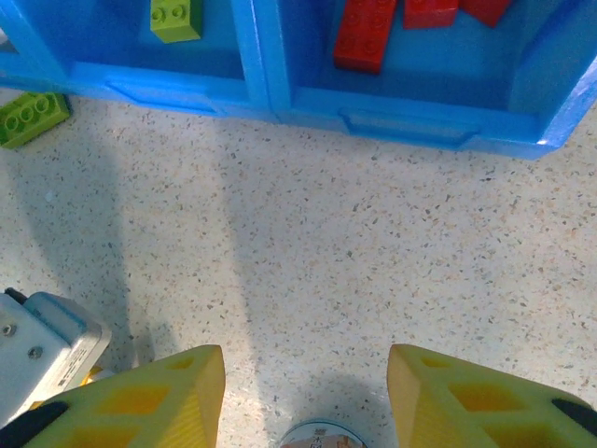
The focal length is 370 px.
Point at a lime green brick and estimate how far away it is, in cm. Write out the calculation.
Pixel: (34, 112)
Edges: (18, 98), (39, 134)
Apparent span = √((39 − 18)² + (134 − 98)²) = 42 px
Physical span ≈ 3.5 cm
Distance = focal length × physical span / apparent span = 370 × 3.5 / 42 = 30.8 cm
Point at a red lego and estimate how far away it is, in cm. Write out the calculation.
Pixel: (366, 27)
Edges: (339, 27), (387, 39)
Apparent span = √((387 − 339)² + (39 − 27)²) = 49 px
Physical span ≈ 3.2 cm
Distance = focal length × physical span / apparent span = 370 × 3.2 / 49 = 24.2 cm
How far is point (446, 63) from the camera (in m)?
0.240
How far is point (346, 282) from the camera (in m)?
0.252
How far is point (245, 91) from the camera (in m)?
0.210
